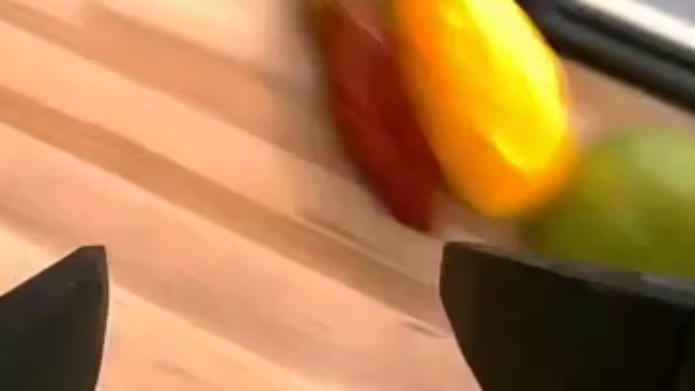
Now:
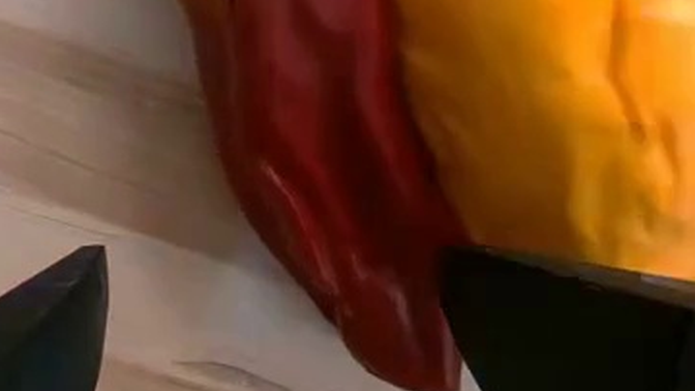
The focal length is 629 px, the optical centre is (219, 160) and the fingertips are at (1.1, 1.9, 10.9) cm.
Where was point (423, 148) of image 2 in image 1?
[417, 127]
